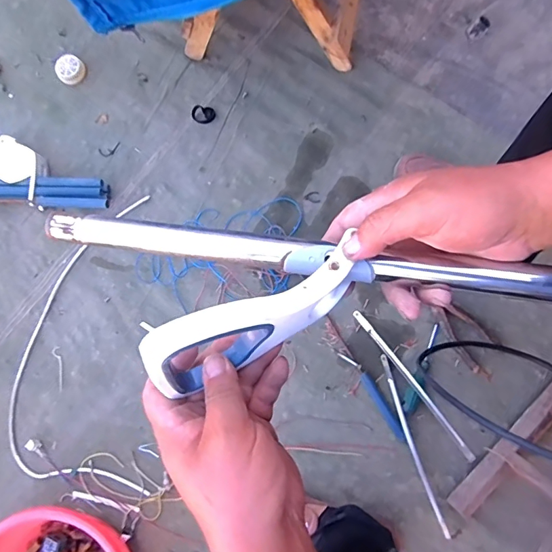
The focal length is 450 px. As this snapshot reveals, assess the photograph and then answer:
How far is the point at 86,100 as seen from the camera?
2.729ft

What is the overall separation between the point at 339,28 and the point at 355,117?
0.145 m

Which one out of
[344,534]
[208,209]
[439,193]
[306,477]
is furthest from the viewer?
[208,209]

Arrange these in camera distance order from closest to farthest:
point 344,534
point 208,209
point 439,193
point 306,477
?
point 439,193 < point 344,534 < point 306,477 < point 208,209

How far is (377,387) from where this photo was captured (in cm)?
72.5

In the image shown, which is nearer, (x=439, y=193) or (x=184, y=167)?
(x=439, y=193)

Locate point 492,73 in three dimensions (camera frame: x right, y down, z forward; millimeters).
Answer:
(378, -353, 784)

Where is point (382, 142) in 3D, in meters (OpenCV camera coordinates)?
(0.184, -0.231, 0.776)

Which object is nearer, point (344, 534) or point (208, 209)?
point (344, 534)

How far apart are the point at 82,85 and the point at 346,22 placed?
49.1cm

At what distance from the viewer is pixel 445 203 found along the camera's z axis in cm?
25.3

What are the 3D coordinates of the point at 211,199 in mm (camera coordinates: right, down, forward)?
(-113, -134, 789)

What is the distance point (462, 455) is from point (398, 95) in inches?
23.48

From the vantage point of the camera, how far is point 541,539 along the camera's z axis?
2.231 feet

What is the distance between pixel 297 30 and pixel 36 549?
38.59 inches

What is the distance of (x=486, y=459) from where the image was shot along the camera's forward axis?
2.208ft

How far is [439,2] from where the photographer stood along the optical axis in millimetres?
808

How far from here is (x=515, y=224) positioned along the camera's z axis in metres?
0.259

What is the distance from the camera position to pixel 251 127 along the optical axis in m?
0.800

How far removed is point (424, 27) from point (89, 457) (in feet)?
3.081

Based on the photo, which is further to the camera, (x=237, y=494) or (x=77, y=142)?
(x=77, y=142)

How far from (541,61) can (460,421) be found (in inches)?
24.63

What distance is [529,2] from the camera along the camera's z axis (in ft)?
2.629
